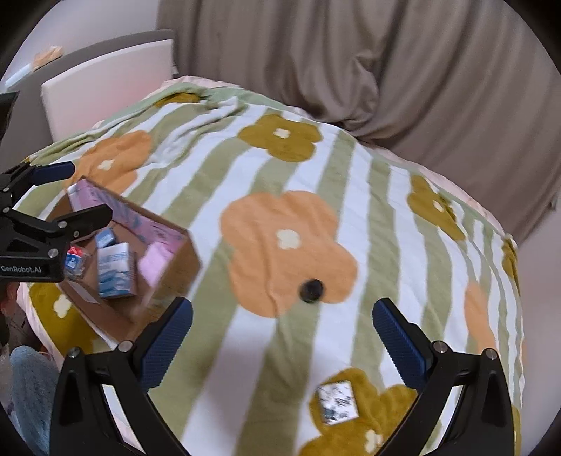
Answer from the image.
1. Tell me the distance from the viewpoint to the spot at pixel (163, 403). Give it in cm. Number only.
19.8
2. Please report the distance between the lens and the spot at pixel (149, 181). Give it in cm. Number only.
43.4
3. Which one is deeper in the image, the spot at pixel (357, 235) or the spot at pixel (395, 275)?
spot at pixel (357, 235)
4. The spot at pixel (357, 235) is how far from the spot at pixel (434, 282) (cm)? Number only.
19.8
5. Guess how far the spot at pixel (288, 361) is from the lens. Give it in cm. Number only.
27.7
